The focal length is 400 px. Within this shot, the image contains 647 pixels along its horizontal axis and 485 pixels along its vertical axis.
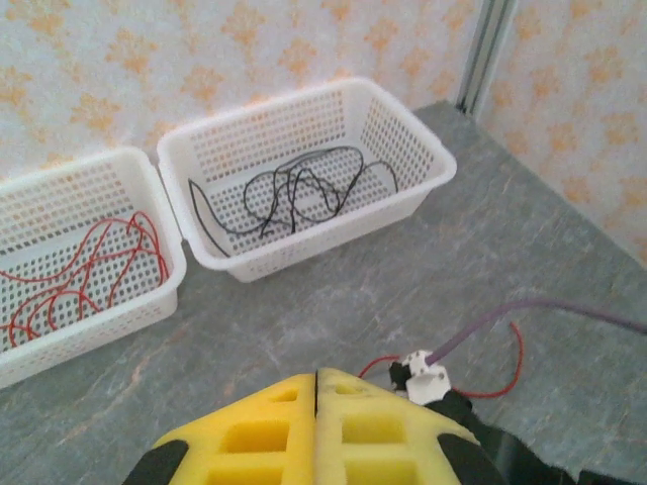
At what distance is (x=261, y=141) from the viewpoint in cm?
63.1

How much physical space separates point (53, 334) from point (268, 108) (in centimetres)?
40.9

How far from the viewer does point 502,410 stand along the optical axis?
0.429m

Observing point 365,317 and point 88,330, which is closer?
point 88,330

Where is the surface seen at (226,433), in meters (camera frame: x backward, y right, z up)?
(-0.065, -0.015, -0.032)

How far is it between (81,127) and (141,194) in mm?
110

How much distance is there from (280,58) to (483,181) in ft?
1.203

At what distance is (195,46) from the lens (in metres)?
0.504

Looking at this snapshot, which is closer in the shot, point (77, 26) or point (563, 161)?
point (77, 26)

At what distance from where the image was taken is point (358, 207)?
1.973 ft

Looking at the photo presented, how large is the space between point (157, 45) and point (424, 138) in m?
0.362

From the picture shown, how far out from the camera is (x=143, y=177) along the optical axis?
0.527 meters

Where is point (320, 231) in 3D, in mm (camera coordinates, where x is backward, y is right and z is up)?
(-449, 3, 13)

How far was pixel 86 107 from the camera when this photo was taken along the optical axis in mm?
497

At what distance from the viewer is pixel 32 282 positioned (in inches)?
21.03

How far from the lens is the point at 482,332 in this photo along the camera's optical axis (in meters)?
0.482

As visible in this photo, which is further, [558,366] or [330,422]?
[558,366]

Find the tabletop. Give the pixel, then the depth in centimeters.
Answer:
(334,302), 51.4 centimeters
